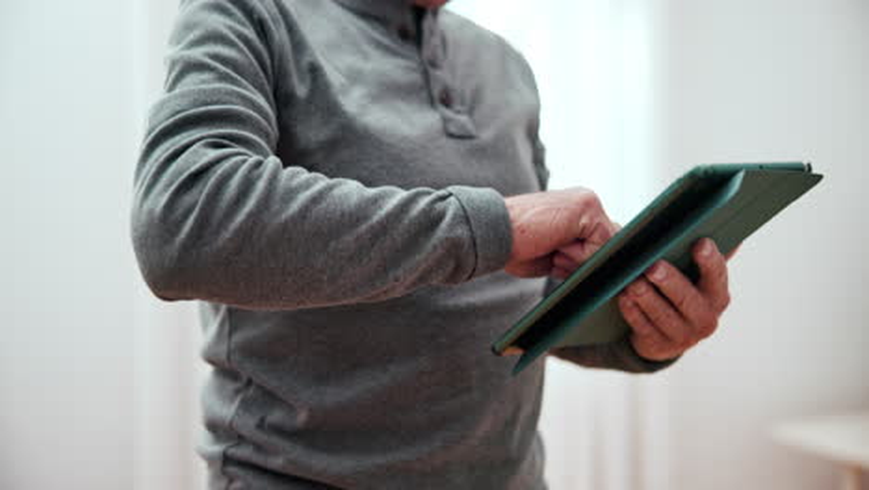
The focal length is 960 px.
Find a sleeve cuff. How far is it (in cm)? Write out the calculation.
Position in the image: (485, 227)
Edges: (476, 188), (496, 270)
Apparent size = √((496 − 476)² + (270 − 188)²) = 84 px
Physical size ≈ 6.7 cm
Depth = focal length × physical size ÷ apparent size = 960 × 6.7 ÷ 84 = 76.6 cm
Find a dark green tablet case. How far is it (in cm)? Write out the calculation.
Position in the image: (652, 242)
Edges: (496, 353), (808, 164)
Apparent size = √((808 − 496)² + (353 − 164)²) = 365 px
Physical size ≈ 30.3 cm
Depth = focal length × physical size ÷ apparent size = 960 × 30.3 ÷ 365 = 79.7 cm
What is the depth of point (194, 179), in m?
0.721
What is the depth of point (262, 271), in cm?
72.3
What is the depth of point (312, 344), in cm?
90.1
